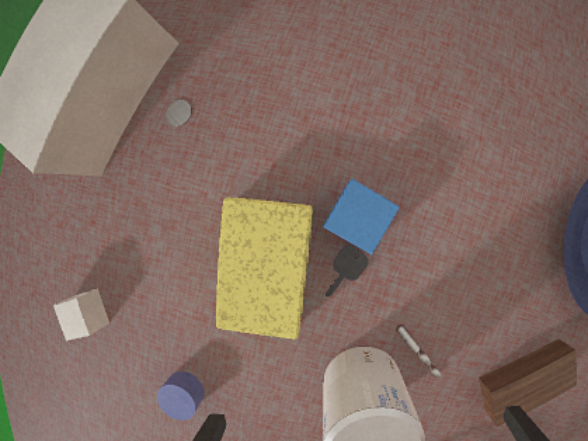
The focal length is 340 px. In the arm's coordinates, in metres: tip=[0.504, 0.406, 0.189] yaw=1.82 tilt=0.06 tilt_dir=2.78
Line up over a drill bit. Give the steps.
Drill bit: at (417, 350)
Going straight down, the gripper lands at: (343, 285)
Offset right in the image ≈ 0.070 m
Offset up in the image ≈ -0.063 m
Image right, in the arm's axes = (cos(yaw), sin(yaw)) = (cos(1.82), sin(1.82)) = (-0.247, 0.969)
Image up, in the arm's axes = (-sin(yaw), cos(yaw)) = (-0.969, -0.247)
Move = offset right * image right + offset up * image up = 0.070 * (-0.247, 0.969) + (-0.063) * (-0.969, -0.247) = (0.044, 0.083) m
New position = tip + move = (0.504, 0.406) + (0.044, 0.083) = (0.548, 0.489) m
Distance to move = sqrt(0.044^2 + 0.083^2) = 0.094 m
Lined up before moving (within 0.02 m)? 0.094 >= 0.02, so no
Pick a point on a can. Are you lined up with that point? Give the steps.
Can: at (368, 417)
Going straight down, the gripper lands at: (343, 285)
Offset right in the image ≈ 0.012 m
Offset up in the image ≈ -0.064 m
Image right, in the arm's axes = (cos(yaw), sin(yaw)) = (cos(1.82), sin(1.82)) = (-0.247, 0.969)
Image up, in the arm's axes = (-sin(yaw), cos(yaw)) = (-0.969, -0.247)
Move = offset right * image right + offset up * image up = 0.012 * (-0.247, 0.969) + (-0.064) * (-0.969, -0.247) = (0.059, 0.027) m
New position = tip + move = (0.504, 0.406) + (0.059, 0.027) = (0.563, 0.433) m
Distance to move = sqrt(0.059^2 + 0.027^2) = 0.065 m
Lined up (within 0.02 m)? 0.065 >= 0.02, so no
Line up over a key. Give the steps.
Key: at (348, 266)
Going straight down, the gripper lands at: (343, 285)
Offset right in the image ≈ 0.004 m
Offset up in the image ≈ 0.017 m
Image right, in the arm's axes = (cos(yaw), sin(yaw)) = (cos(1.82), sin(1.82)) = (-0.247, 0.969)
Image up, in the arm's axes = (-sin(yaw), cos(yaw)) = (-0.969, -0.247)
Move = offset right * image right + offset up * image up = 0.004 * (-0.247, 0.969) + 0.017 * (-0.969, -0.247) = (-0.017, 0.000) m
New position = tip + move = (0.504, 0.406) + (-0.017, 0.000) = (0.487, 0.406) m
Distance to move = sqrt((-0.017)^2 + 0.000^2) = 0.017 m
Lined up before moving (within 0.02 m)? 0.017 < 0.02, so yes
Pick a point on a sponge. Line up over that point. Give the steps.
Sponge: at (263, 266)
Going straight down, the gripper lands at: (343, 285)
Offset right in the image ≈ -0.064 m
Offset up in the image ≈ 0.025 m
Image right, in the arm's axes = (cos(yaw), sin(yaw)) = (cos(1.82), sin(1.82)) = (-0.247, 0.969)
Image up, in the arm's axes = (-sin(yaw), cos(yaw)) = (-0.969, -0.247)
Move = offset right * image right + offset up * image up = -0.064 * (-0.247, 0.969) + 0.025 * (-0.969, -0.247) = (-0.008, -0.068) m
New position = tip + move = (0.504, 0.406) + (-0.008, -0.068) = (0.496, 0.338) m
Distance to move = sqrt((-0.008)^2 + (-0.068)^2) = 0.068 m
Lined up before moving (within 0.02 m)? 0.068 >= 0.02, so no
